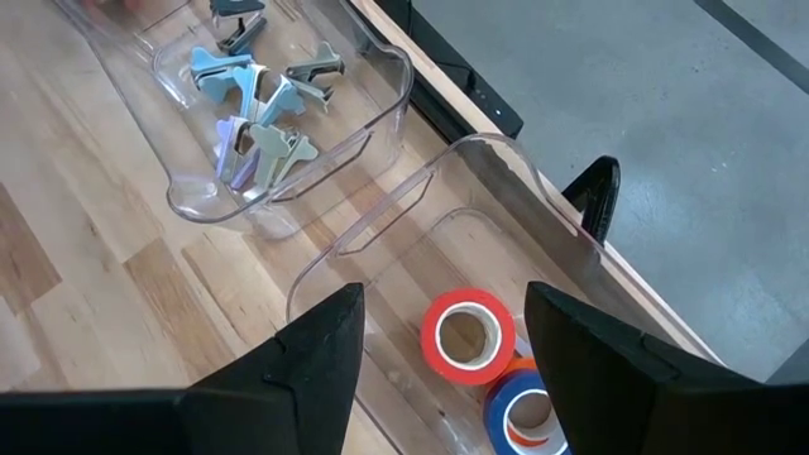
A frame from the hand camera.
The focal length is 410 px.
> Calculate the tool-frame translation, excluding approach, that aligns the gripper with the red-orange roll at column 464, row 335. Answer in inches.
Right by 1.2 inches / down by 5.1 inches.
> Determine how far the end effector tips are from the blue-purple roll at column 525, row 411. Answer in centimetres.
21.7 centimetres.
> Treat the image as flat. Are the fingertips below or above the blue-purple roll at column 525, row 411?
Above.
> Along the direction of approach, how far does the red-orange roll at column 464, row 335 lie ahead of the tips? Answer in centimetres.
16.6 centimetres.
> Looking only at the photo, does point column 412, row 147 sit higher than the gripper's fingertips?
Yes.
